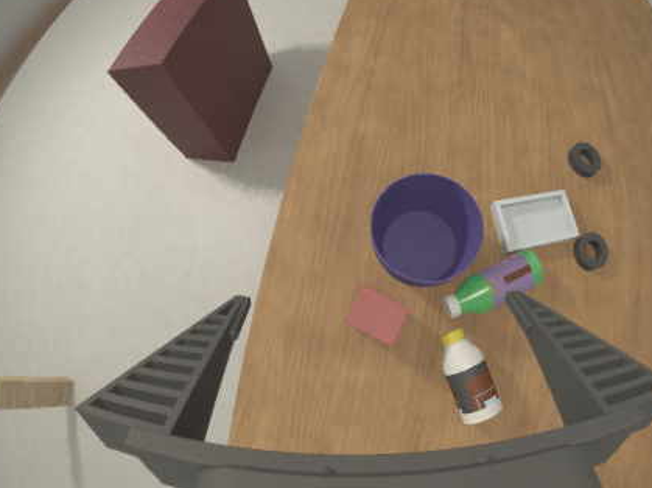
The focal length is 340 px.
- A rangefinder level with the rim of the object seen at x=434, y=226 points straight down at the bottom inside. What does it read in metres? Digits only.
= 0.09
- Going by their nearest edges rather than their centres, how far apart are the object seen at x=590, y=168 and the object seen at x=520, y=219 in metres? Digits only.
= 0.06
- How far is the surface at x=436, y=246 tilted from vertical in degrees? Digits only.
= 90
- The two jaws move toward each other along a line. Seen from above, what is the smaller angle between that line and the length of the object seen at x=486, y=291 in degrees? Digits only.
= 20
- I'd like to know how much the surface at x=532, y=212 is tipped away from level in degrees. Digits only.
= 1
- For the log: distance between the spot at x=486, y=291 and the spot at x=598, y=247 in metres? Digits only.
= 0.23
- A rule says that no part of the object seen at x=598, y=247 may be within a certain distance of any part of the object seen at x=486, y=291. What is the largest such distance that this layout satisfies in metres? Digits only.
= 0.09
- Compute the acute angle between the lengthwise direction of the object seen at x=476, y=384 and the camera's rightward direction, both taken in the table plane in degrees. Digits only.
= 71
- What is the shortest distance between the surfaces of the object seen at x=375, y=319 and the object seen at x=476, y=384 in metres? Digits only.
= 0.05
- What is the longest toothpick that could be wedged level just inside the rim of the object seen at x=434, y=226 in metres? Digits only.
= 0.13
